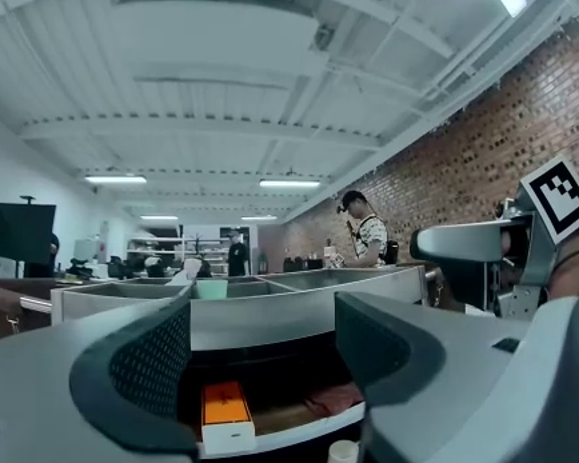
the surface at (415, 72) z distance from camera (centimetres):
169.5
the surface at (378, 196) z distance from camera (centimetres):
352.1
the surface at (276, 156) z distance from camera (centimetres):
358.3
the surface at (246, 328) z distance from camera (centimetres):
31.4
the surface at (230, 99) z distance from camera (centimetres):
196.9
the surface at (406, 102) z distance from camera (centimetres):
207.7
